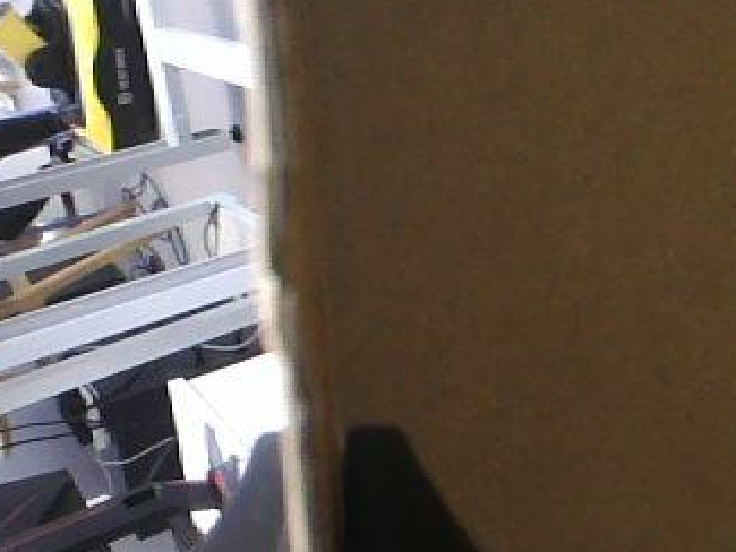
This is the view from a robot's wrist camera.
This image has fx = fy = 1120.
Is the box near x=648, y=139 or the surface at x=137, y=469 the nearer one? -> the box near x=648, y=139
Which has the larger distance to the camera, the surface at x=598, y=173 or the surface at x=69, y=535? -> the surface at x=69, y=535
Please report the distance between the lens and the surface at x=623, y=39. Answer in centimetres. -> 15.6 centimetres
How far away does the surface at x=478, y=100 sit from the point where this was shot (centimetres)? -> 15.3 centimetres
